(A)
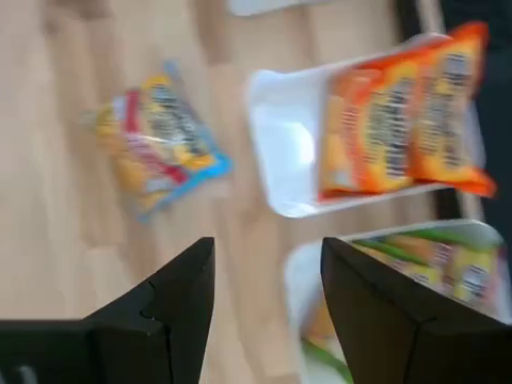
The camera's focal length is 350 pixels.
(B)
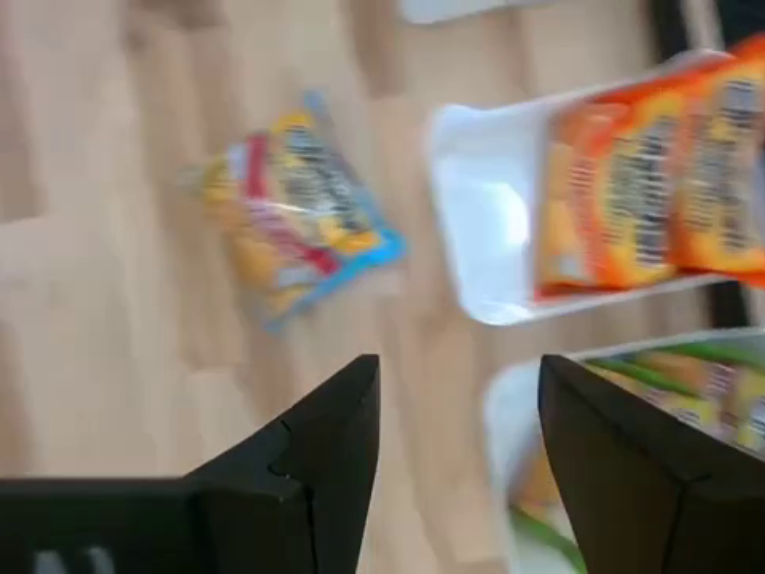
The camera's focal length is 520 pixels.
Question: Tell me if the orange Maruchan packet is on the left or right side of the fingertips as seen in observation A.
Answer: Right.

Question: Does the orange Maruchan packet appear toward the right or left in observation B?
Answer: Right.

